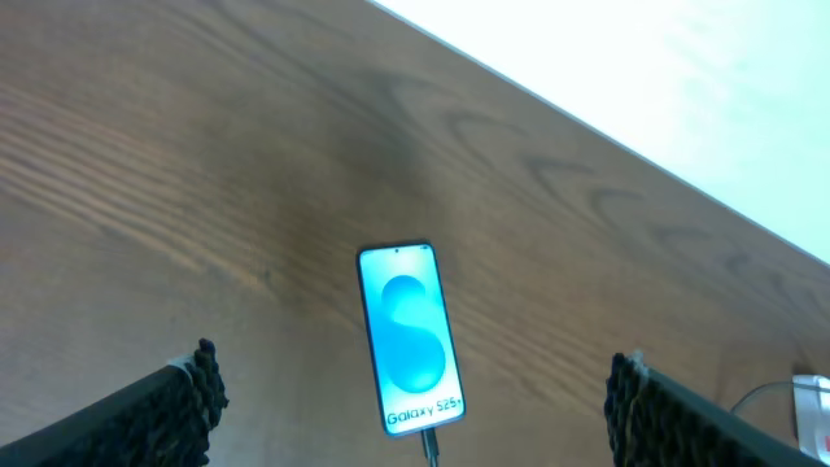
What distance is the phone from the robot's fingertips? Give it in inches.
11.1 in.
